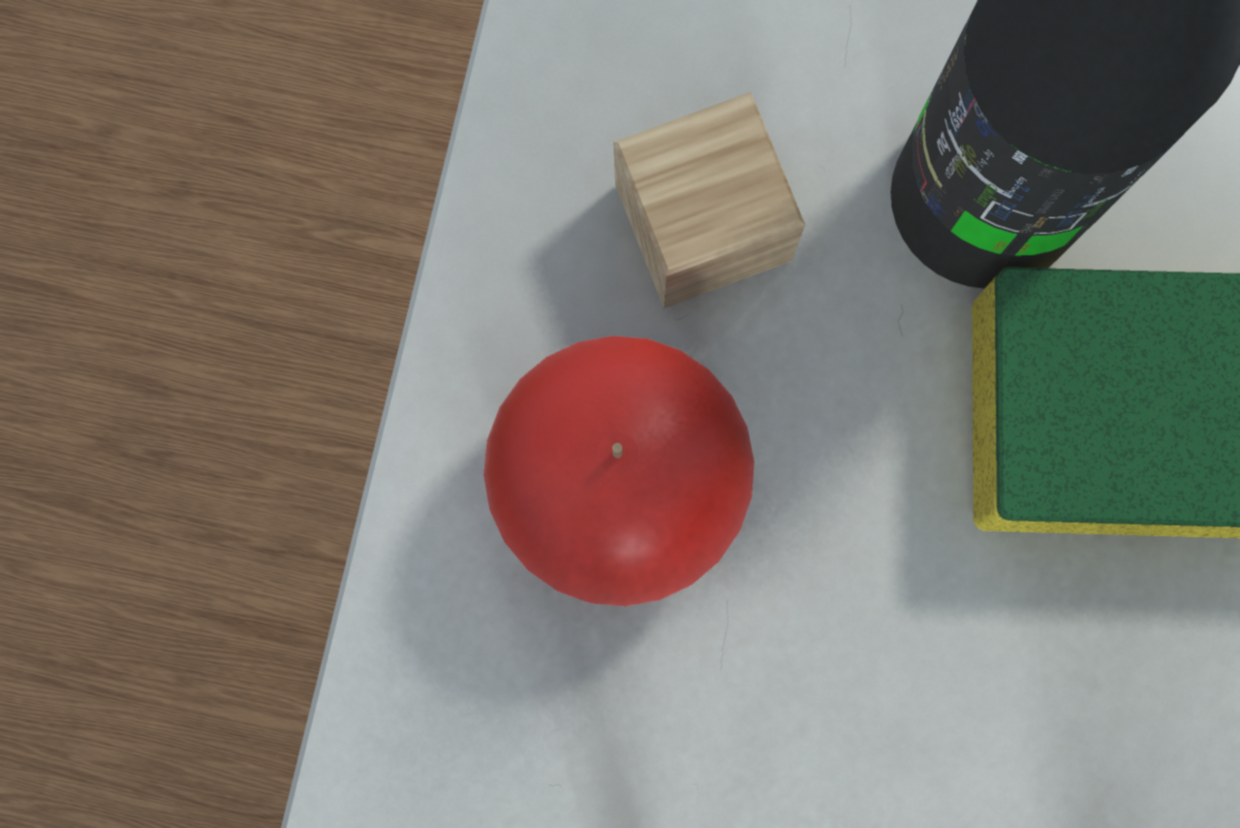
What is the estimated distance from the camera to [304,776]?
474 millimetres

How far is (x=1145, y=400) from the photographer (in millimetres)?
451

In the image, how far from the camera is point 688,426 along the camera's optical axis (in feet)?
1.390

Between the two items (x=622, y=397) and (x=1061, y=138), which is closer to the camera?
(x=1061, y=138)

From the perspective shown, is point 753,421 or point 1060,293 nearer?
point 1060,293

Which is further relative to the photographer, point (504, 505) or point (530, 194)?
point (530, 194)

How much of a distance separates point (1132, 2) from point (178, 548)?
46.89 inches

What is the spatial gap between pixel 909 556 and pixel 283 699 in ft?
3.229

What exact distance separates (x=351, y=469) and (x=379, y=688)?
93.8 centimetres

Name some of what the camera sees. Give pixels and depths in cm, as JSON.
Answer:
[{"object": "block", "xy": [707, 200], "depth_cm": 45.8}]

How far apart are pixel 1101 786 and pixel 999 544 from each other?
7.7 centimetres

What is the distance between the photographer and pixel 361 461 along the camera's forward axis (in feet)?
4.601

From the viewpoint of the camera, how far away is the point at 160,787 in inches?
53.47

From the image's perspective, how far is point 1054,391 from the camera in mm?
452

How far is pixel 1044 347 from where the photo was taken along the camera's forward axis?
45.4 cm

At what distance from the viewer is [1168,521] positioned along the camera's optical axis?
44.6cm

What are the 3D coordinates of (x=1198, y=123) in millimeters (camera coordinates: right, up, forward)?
(184, 92, 505)

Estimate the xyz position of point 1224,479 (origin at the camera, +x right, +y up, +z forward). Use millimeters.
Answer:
(170, -18, 447)
